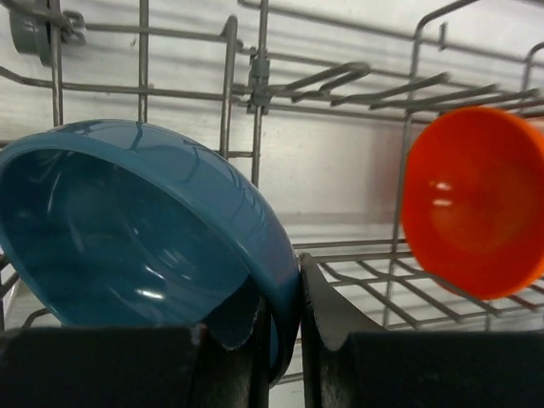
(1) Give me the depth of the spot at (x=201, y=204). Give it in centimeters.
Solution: about 9 cm
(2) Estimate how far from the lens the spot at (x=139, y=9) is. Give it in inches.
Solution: about 8 in
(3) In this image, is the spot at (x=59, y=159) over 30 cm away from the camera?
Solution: no
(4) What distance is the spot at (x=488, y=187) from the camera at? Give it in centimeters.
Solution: about 23 cm
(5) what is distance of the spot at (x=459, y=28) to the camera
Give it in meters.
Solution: about 0.28 m
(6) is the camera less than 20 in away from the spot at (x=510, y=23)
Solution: yes
